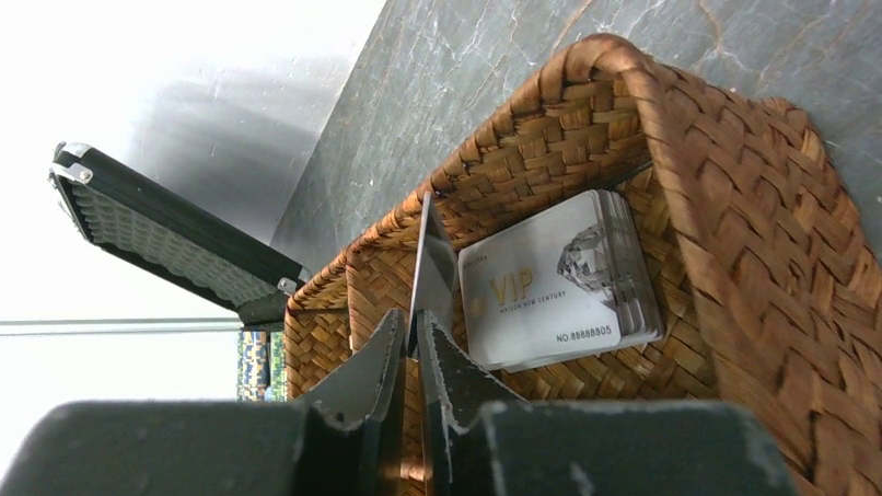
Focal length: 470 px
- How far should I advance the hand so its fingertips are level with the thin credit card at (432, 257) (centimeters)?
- Approximately 1.9 centimeters
